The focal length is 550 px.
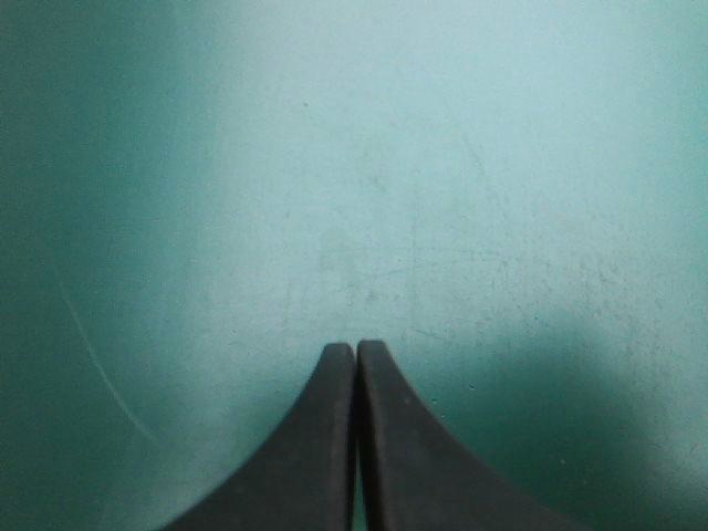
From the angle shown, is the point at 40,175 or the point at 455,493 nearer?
the point at 455,493

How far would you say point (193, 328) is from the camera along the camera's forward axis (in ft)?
1.023

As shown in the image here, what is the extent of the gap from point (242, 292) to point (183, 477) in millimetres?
103

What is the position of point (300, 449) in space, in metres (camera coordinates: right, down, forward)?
(-0.007, 0.030, 0.077)

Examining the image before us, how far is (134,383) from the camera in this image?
0.964 feet

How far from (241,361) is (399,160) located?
0.560ft

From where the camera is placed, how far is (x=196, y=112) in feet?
1.108

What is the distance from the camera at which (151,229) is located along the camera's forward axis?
31.4 cm

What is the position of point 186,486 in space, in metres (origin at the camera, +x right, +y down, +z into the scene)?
(-0.087, 0.132, 0.294)

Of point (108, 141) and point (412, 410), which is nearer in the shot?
point (412, 410)

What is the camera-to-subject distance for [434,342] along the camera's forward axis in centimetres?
36.0

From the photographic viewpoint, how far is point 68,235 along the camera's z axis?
29.6 centimetres

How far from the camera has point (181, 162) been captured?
32.8 cm

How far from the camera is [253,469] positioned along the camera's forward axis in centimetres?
7.2

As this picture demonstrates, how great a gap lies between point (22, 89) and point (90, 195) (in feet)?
0.226

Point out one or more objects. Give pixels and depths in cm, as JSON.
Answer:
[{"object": "cover", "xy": [386, 165], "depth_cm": 37.6}]

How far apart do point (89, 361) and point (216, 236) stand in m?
0.095
